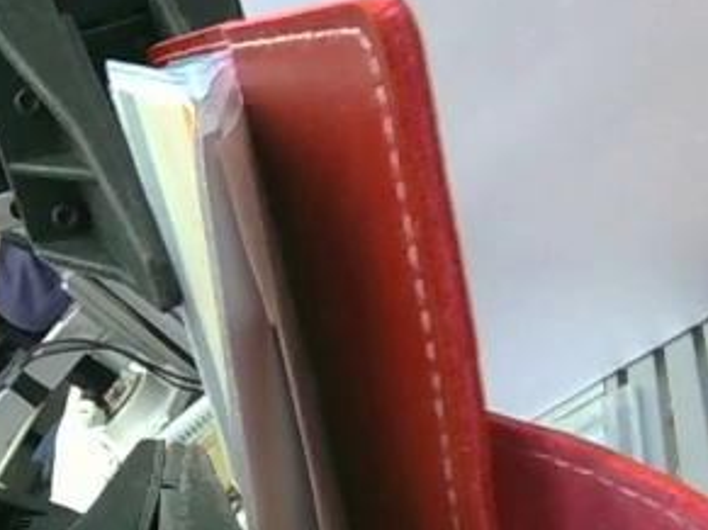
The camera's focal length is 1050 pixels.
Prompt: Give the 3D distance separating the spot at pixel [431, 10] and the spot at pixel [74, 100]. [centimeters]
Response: approx. 46.4 cm

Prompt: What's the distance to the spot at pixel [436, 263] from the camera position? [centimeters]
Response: approx. 11.0 cm

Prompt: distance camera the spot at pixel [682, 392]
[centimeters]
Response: approx. 69.9 cm

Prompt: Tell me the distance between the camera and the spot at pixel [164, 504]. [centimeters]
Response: approx. 11.3 cm

